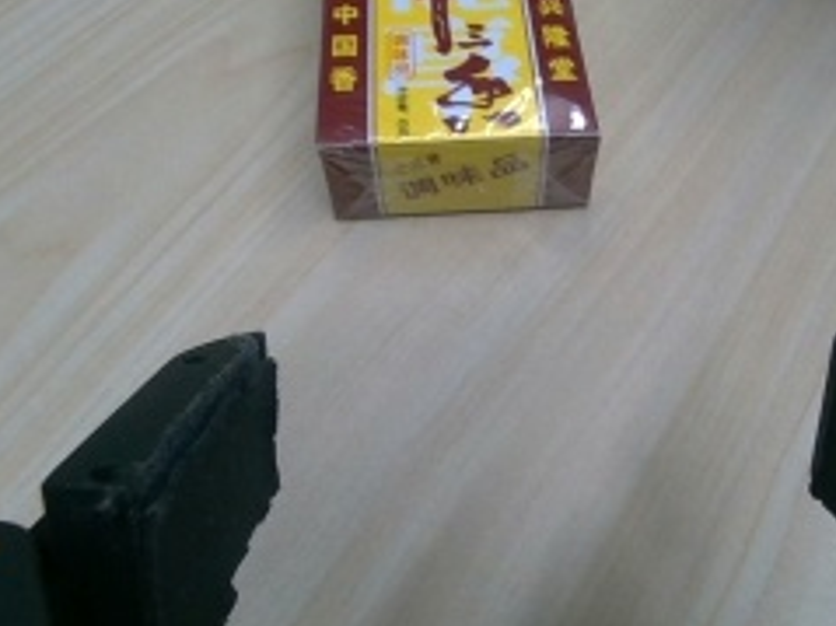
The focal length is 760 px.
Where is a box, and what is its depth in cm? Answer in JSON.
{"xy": [456, 61], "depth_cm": 16.9}
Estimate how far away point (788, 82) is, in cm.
19.9
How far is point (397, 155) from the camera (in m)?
0.160
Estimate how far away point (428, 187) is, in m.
0.168
